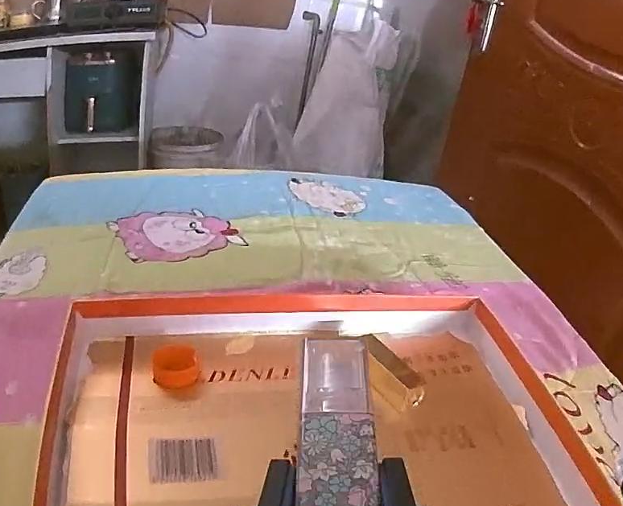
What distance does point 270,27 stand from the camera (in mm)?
1930

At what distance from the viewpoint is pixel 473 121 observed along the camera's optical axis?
39.95 inches

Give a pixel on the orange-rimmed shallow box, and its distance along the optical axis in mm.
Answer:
(571, 442), 257 mm

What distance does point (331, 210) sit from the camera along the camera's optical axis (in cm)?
56.1

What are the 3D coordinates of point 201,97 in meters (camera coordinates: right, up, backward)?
(-0.452, 0.654, -1.955)

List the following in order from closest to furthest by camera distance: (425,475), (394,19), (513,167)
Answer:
(425,475)
(513,167)
(394,19)

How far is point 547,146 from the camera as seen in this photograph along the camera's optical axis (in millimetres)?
799

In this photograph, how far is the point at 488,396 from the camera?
314 mm

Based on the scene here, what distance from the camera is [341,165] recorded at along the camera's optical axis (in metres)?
1.505

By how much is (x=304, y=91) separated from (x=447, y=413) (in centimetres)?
186.0

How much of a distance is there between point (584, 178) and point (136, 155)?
4.640 ft

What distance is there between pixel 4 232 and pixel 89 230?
4.955 feet

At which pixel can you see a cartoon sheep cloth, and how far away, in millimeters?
(200, 235), 468 millimeters

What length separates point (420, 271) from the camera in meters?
0.470

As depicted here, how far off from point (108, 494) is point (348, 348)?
161 millimetres

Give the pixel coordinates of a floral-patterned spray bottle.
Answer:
[338, 492]

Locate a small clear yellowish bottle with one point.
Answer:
(398,380)

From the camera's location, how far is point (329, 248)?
472mm

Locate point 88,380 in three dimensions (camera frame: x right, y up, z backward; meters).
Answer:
(-0.140, -0.074, -0.280)

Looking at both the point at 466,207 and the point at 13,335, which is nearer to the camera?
the point at 13,335
